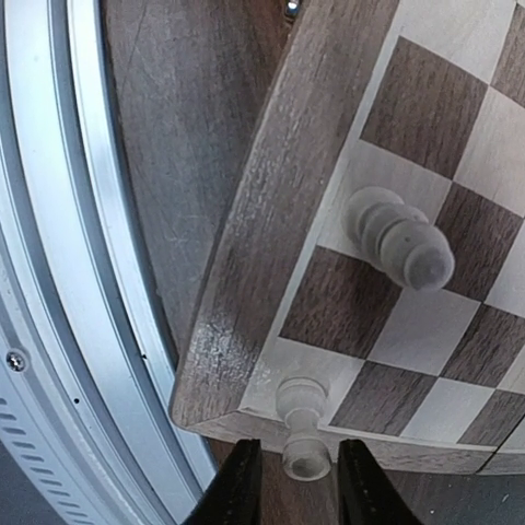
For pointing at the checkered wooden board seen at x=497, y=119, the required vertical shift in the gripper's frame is up.
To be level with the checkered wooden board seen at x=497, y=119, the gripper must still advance 3.7 centimeters.
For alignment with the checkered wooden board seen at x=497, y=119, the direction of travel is right.
